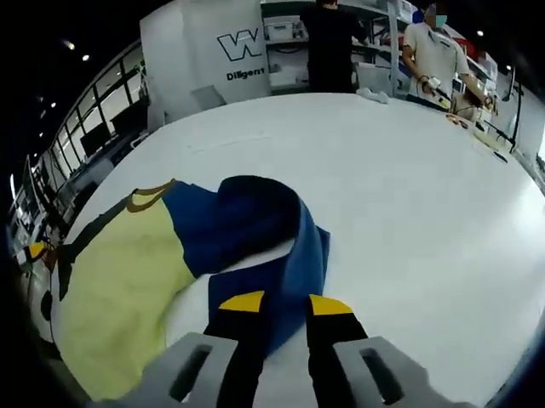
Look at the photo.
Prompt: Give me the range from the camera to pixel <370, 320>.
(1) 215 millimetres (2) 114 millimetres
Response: 2

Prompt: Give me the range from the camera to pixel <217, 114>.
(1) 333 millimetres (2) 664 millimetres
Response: 2

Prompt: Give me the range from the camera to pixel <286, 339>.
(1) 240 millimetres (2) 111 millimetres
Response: 2

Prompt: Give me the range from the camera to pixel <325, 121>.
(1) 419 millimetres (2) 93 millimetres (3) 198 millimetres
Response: 1

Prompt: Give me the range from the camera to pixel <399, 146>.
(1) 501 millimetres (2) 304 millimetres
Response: 2

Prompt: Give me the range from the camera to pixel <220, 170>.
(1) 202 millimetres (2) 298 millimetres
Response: 2

